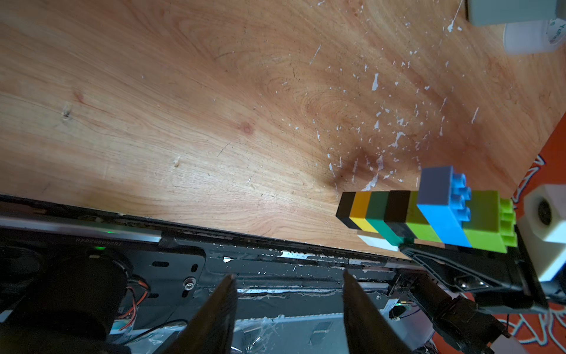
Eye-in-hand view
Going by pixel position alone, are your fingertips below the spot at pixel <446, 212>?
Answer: Yes.
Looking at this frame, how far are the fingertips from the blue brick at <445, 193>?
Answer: 132 mm.
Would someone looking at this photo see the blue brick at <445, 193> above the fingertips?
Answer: Yes.
